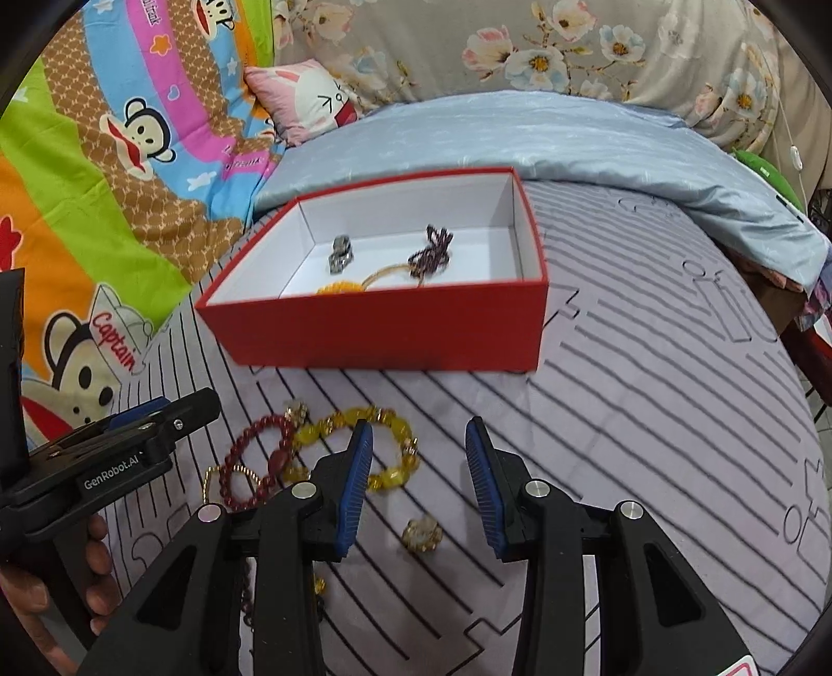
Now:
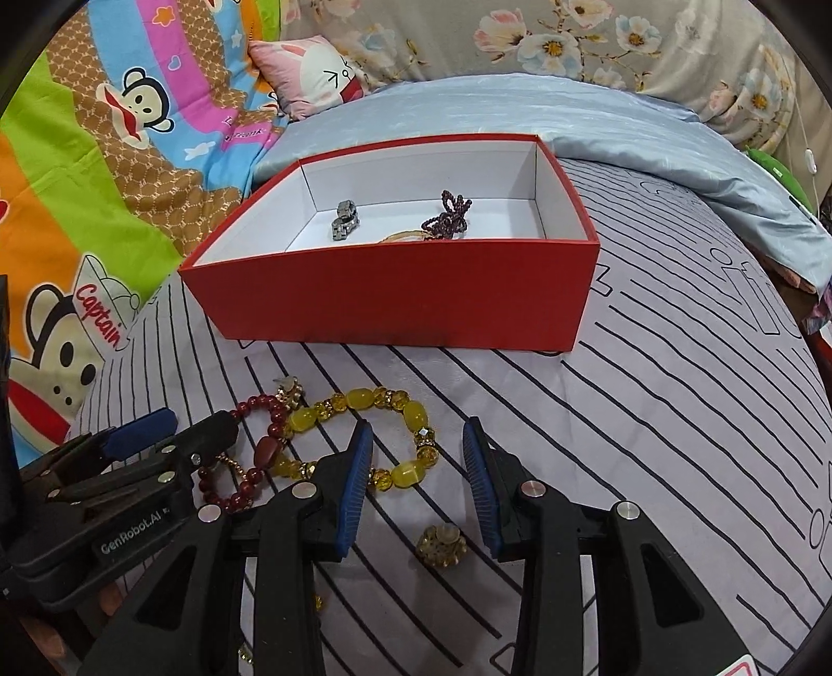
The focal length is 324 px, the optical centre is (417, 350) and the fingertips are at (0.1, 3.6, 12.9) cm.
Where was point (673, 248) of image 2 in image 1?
[644, 265]
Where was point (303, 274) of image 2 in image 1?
[304, 314]
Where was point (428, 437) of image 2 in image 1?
[412, 447]
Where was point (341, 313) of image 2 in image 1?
[338, 344]
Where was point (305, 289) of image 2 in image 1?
[306, 325]
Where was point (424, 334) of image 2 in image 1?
[410, 358]
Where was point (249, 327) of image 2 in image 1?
[258, 354]
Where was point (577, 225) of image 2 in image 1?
[537, 266]
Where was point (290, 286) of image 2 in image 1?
[293, 322]
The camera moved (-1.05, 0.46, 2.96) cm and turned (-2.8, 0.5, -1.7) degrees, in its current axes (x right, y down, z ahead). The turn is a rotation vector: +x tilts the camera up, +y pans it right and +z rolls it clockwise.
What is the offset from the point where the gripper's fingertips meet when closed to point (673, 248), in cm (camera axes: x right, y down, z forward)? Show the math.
Match in image 1: (644, 265)
Lens distortion: too large to triangulate
Depth ≈ 19.5 cm
Right of the camera ≈ 21.2 cm
Down from the camera ≈ -8.4 cm
Offset = (right, down, depth) - fingertips = (21.2, -8.4, 19.5) - (0.1, 3.6, 12.9) = (21.1, -12.0, 6.6) cm
If I closed now, would that point be between the fingertips? no
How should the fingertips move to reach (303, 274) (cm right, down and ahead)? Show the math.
Match in image 1: (304, 314)
Lens distortion: too large to triangulate
Depth ≈ 14.2 cm
Right of the camera ≈ -5.3 cm
Down from the camera ≈ -3.5 cm
Offset = (right, down, depth) - fingertips = (-5.3, -3.5, 14.2) - (0.1, 3.6, 12.9) = (-5.4, -7.1, 1.3) cm
If I closed now, would that point be between the fingertips? no
